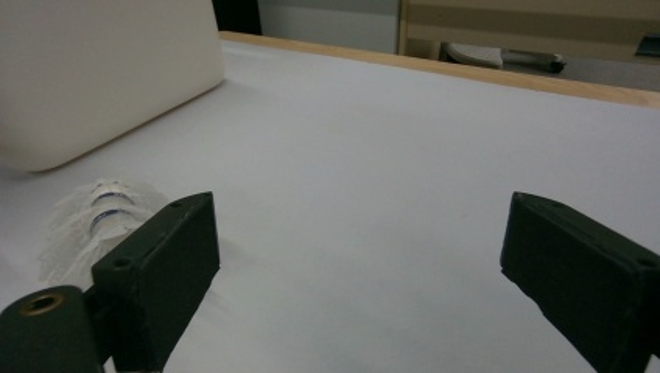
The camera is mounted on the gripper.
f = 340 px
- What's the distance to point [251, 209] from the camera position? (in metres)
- 0.247 m.
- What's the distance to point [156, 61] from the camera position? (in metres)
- 0.336 m.
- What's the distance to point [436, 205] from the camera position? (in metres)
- 0.237 m.
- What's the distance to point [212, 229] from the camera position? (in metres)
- 0.092 m.
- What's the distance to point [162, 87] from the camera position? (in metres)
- 0.352 m.
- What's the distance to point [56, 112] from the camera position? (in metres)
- 0.281 m.
